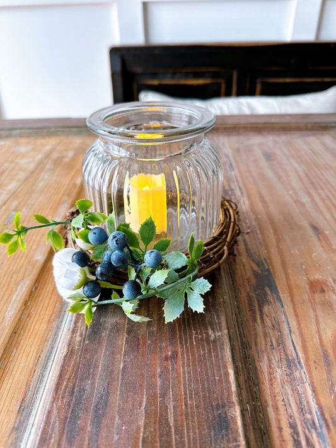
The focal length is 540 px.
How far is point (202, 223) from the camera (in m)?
0.49
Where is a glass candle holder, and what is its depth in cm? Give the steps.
Pixel: (156, 169)
Opposite edges: (95, 112), (215, 228)
Size in pixels = √((215 - 95)² + (228 - 112)²) = 167 px
Physical size ≈ 14.7 cm
Distance from the camera = focal length × physical size / size in pixels = 540 × 14.7 / 167 = 47.5 cm
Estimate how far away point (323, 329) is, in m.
0.42
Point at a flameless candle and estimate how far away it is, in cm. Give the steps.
Pixel: (145, 200)
Opposite edges: (141, 173), (156, 232)
Size in pixels = √((156 - 141)² + (232 - 173)²) = 61 px
Physical size ≈ 5.2 cm
Distance from the camera = focal length × physical size / size in pixels = 540 × 5.2 / 61 = 46.0 cm
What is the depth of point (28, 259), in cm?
50.1
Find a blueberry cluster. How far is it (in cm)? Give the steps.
Pixel: (113, 262)
Opposite edges: (72, 256), (157, 266)
Size in pixels = √((157 - 72)² + (266 - 256)²) = 86 px
Physical size ≈ 6.4 cm
Distance from the camera = focal length × physical size / size in pixels = 540 × 6.4 / 86 = 40.2 cm
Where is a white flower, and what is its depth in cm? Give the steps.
Pixel: (69, 274)
Opposite edges: (62, 249), (71, 301)
Size in pixels = √((71 - 62)² + (301 - 249)²) = 53 px
Physical size ≈ 4.1 cm
Distance from the camera = focal length × physical size / size in pixels = 540 × 4.1 / 53 = 41.8 cm
